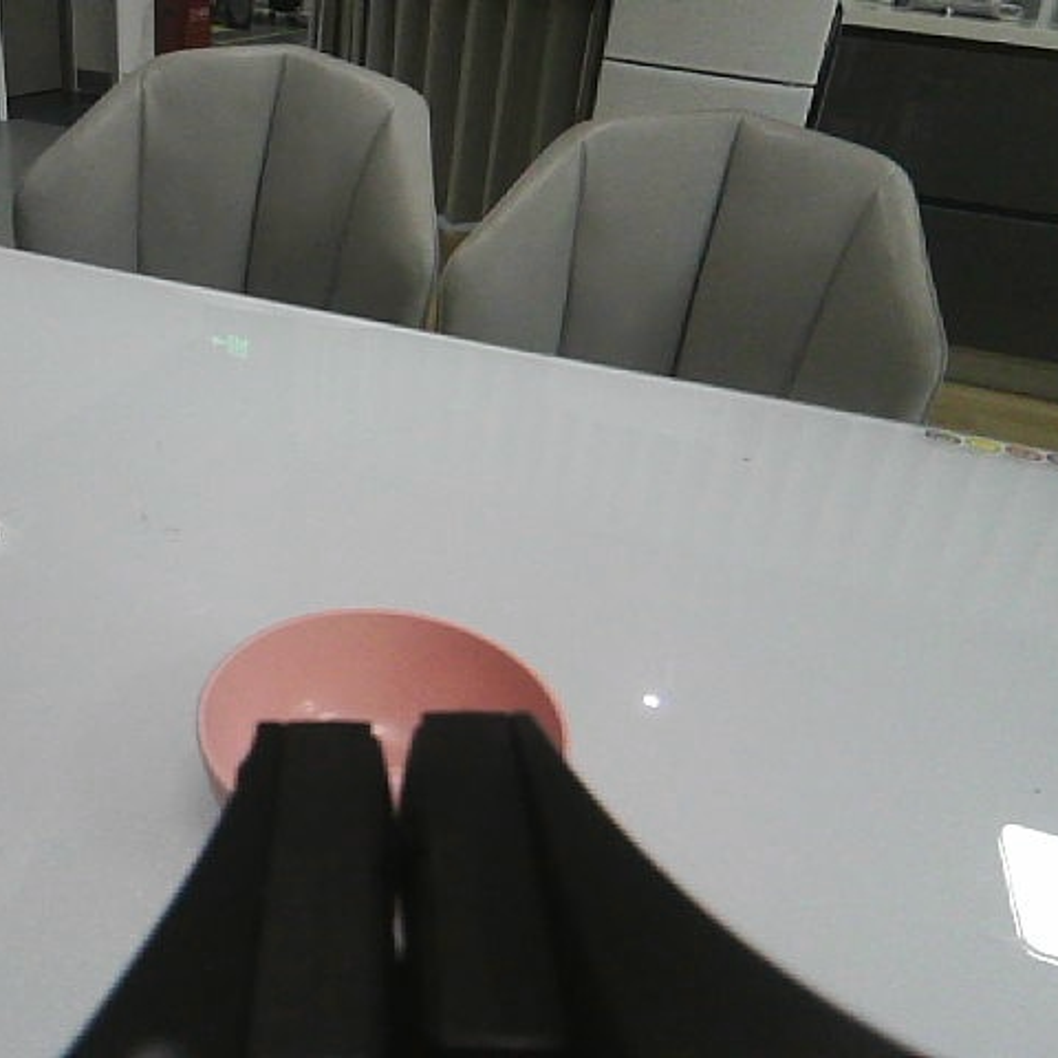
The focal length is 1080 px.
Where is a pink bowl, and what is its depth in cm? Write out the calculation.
Position in the image: (380, 666)
Edge pixels: (201, 703), (553, 698)
Size in pixels = √((553 − 201)² + (703 − 698)²) = 352 px
True size ≈ 13.4 cm
Depth = focal length × true size / size in pixels = 1080 × 13.4 / 352 = 41.1 cm
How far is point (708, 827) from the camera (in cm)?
44.0
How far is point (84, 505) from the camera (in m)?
0.624
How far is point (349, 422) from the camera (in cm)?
75.5
